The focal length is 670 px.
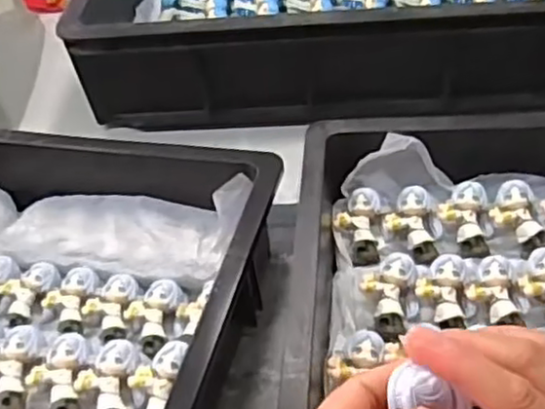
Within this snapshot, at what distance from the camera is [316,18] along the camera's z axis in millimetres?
597

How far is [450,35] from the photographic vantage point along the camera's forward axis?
0.594 meters

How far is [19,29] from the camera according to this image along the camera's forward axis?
781 millimetres

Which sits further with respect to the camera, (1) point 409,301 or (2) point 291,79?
(2) point 291,79

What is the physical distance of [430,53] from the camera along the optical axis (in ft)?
2.006

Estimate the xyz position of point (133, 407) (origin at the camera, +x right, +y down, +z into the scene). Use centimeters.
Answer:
(-8.8, 13.0, 44.9)

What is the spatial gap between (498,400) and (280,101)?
0.457 metres

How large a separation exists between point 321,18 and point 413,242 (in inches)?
8.87

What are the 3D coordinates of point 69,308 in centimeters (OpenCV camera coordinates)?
(-14.9, 7.6, 51.9)

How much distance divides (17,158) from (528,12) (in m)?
0.461

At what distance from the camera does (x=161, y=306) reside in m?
0.509

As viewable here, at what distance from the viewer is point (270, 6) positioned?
0.772 metres

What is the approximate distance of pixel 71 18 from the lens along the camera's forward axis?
0.630m

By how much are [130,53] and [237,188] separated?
0.648 feet

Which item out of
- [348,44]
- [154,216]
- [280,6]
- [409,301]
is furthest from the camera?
[280,6]

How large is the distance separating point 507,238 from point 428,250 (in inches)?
2.49

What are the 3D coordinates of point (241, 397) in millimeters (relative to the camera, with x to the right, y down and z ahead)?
(-21, 135, 483)

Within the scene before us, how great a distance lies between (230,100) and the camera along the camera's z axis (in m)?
0.649

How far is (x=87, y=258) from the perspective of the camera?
550mm

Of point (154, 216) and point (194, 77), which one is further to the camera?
point (194, 77)

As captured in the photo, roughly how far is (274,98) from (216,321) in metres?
0.293

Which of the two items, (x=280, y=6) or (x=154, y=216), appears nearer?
(x=154, y=216)

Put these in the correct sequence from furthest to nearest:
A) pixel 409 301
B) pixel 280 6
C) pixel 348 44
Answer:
pixel 280 6 → pixel 348 44 → pixel 409 301
